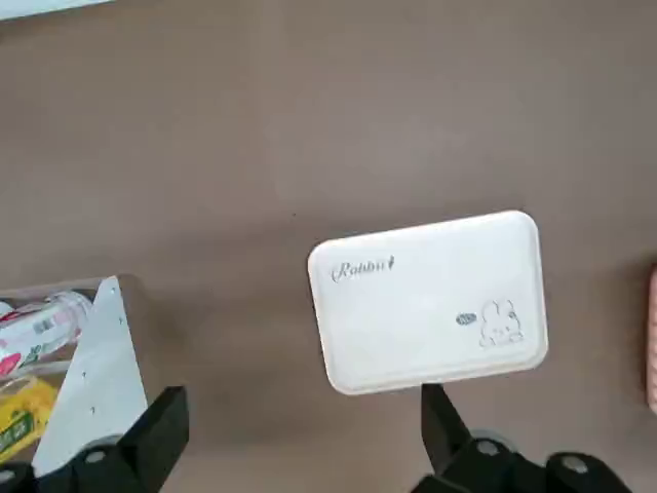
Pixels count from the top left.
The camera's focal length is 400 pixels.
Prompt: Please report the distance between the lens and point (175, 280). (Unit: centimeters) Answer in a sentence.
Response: It's roughly 55.0 cm from the lens.

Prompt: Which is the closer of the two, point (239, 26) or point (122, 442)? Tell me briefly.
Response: Should be point (122, 442).

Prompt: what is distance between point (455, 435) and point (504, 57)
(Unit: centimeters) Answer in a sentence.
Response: The distance is about 52.4 cm.

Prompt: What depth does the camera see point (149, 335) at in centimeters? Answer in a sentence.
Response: It's roughly 56.2 cm from the lens.

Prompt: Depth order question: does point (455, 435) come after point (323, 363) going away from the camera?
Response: no

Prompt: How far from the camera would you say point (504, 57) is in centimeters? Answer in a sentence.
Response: Its depth is about 49.8 cm.

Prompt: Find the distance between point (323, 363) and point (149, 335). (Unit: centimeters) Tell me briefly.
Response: About 25.1 cm.

